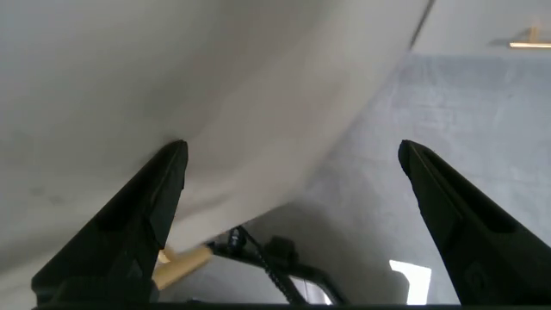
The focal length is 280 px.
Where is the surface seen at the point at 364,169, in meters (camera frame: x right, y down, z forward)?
(0.222, 0.036, 0.692)

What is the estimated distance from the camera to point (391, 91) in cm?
68.6

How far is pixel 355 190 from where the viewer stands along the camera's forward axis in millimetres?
693

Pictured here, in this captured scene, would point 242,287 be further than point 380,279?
No

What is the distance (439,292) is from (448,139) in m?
0.343

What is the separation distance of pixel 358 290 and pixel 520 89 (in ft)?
1.901

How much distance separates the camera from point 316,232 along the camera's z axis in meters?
0.717

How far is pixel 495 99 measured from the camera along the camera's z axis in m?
0.620

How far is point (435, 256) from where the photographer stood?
0.633m

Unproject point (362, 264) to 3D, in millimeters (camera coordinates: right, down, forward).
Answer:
(214, 266, 678)

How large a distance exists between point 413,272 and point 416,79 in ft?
1.480

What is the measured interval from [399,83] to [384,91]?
4.0cm

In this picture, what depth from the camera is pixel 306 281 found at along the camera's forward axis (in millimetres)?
470

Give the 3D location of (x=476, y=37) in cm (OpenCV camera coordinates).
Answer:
(36.4, -21.1, 50.2)

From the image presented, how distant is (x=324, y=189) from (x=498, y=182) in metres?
0.378

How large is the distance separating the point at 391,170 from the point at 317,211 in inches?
8.10

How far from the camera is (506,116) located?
24.07 inches

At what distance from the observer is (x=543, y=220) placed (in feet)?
1.897

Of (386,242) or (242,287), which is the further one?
(386,242)

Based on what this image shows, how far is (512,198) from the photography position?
0.596 m
